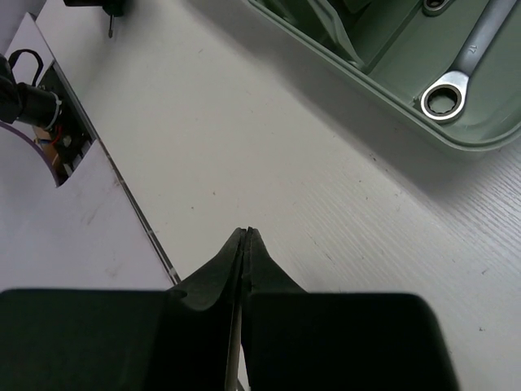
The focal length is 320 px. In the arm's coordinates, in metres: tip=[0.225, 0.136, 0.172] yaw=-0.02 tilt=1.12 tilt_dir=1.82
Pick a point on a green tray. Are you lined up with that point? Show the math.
Green tray: pixel (389, 49)
Spot straight below the gripper: (339, 245)
Gap right in the picture ≈ 0.055 m
Gap up in the picture ≈ 0.172 m
Picture right, in the arm's axes = (cos(yaw), sin(yaw)) = (cos(-0.02), sin(-0.02)) = (1.000, -0.020)
Picture up, in the arm's axes = (-sin(yaw), cos(yaw)) = (0.020, 1.000)
Move = gap right × picture right + gap up × picture up = 0.055 × (1.000, -0.020) + 0.172 × (0.020, 1.000) = (0.058, 0.171) m
Target = tip + move = (0.225, 0.136) + (0.058, 0.171) = (0.283, 0.307) m
Length of the move = √(0.058² + 0.171²) = 0.181 m
Lined up (within 0.02 m)? 0.181 ≥ 0.02, so no
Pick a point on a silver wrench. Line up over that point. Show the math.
Silver wrench: pixel (451, 85)
Spot straight below the gripper: (339, 245)
Gap right in the picture ≈ 0.098 m
Gap up in the picture ≈ 0.122 m
Picture right, in the arm's axes = (cos(yaw), sin(yaw)) = (cos(-0.02), sin(-0.02)) = (1.000, -0.020)
Picture up, in the arm's axes = (-sin(yaw), cos(yaw)) = (0.020, 1.000)
Move = gap right × picture right + gap up × picture up = 0.098 × (1.000, -0.020) + 0.122 × (0.020, 1.000) = (0.100, 0.120) m
Target = tip + move = (0.225, 0.136) + (0.100, 0.120) = (0.325, 0.256) m
Length of the move = √(0.100² + 0.120²) = 0.156 m
Lined up already (within 0.02 m)? 0.156 ≥ 0.02, so no
